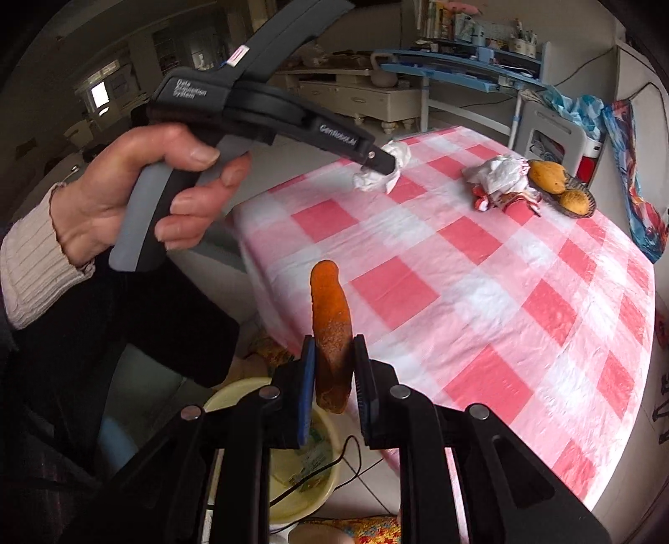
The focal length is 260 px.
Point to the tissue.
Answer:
(399, 155)

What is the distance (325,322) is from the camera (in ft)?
0.373

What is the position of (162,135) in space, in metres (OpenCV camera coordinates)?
(-0.083, -0.070, 0.089)

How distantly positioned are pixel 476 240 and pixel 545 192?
0.202m

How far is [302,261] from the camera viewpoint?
9.11 inches

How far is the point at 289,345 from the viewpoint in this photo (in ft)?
1.436

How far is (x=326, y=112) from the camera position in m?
0.102

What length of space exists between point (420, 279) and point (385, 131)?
154.9 centimetres

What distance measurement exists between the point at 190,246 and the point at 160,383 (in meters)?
0.418

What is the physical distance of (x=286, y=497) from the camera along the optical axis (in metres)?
0.373

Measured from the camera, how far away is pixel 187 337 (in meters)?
0.343

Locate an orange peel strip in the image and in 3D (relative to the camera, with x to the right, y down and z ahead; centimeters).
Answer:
(330, 322), at (-0.2, 1.8, 11.3)

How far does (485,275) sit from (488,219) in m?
0.089

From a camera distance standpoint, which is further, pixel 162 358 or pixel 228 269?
pixel 228 269

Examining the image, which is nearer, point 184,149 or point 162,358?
point 184,149

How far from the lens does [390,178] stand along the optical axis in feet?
0.638

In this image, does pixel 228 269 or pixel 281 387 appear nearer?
pixel 281 387

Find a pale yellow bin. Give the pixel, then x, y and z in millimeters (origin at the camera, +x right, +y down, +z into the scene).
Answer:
(292, 481), at (-86, 405, 400)

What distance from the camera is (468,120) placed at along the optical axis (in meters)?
1.195

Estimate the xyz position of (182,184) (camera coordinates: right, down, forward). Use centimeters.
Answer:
(-8.6, -5.5, 12.0)
